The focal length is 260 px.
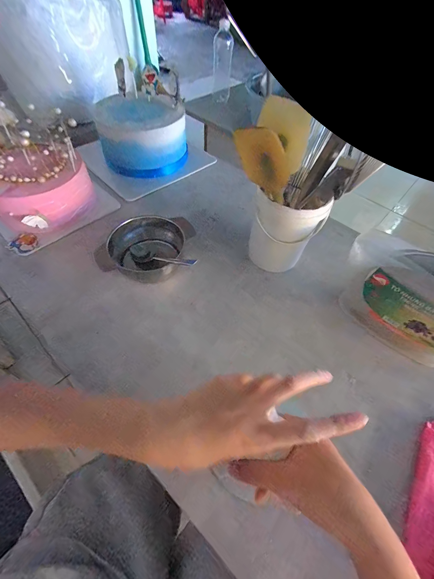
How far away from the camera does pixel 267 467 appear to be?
0.22 m

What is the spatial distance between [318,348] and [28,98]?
109.2cm

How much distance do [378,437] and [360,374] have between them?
0.258ft

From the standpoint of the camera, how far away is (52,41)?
24.37 inches

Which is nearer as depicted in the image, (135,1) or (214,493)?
(214,493)

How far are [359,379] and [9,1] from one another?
1.06 metres

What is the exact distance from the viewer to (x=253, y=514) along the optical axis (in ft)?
0.90

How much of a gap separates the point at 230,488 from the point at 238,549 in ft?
0.16

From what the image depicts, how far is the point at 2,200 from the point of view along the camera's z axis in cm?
42.0

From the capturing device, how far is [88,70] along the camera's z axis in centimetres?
67.4

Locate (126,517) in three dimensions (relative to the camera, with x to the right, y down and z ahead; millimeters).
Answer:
(-118, 295, 331)

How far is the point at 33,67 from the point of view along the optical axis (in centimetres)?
72.1

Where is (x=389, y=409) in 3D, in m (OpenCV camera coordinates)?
(0.227, 0.158, 0.337)

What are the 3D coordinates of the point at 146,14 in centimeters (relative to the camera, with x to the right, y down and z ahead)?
(-47.9, -187.1, 173.7)

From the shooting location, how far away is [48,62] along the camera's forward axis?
2.193 feet

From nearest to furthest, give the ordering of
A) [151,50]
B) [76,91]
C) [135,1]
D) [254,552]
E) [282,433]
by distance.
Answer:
[282,433] → [254,552] → [76,91] → [135,1] → [151,50]

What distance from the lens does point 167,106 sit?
0.60 meters

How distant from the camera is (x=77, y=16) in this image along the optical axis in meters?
0.61

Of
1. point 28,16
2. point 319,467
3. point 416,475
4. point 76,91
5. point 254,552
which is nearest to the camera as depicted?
point 319,467

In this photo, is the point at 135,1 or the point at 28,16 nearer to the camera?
the point at 28,16

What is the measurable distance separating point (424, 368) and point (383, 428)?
11.6 centimetres

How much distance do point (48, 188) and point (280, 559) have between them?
1.981 feet

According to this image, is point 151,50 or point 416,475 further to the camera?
point 151,50
